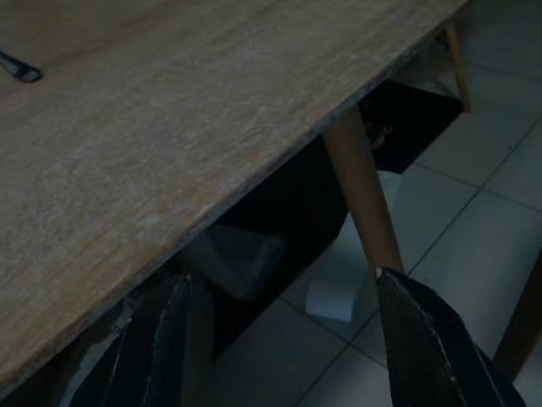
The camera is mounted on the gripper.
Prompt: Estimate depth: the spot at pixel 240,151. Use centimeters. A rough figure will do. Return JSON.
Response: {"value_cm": 30}

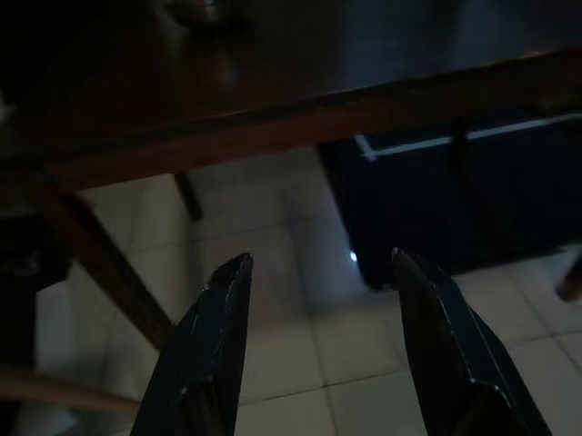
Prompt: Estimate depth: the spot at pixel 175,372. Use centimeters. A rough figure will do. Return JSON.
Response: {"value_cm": 7}

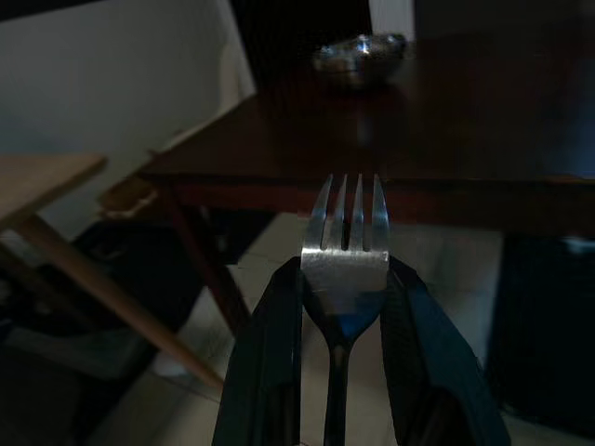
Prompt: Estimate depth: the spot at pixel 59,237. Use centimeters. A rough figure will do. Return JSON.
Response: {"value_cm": 69}

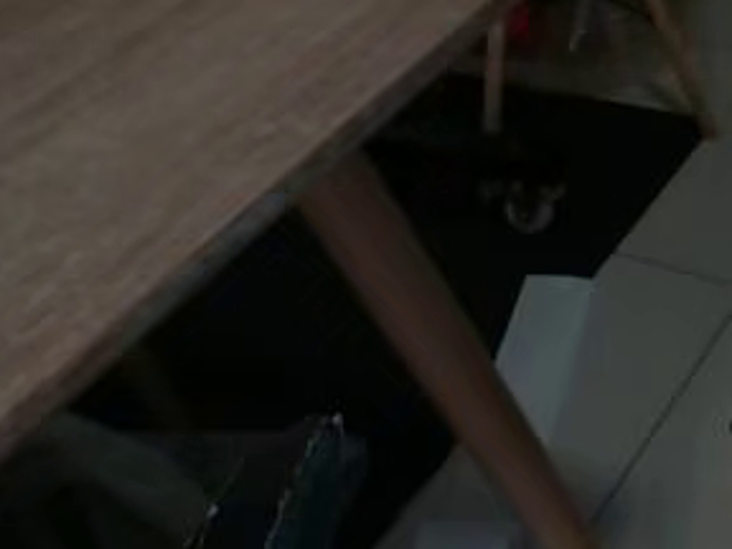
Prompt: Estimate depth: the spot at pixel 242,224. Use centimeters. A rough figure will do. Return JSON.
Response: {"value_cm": 35}

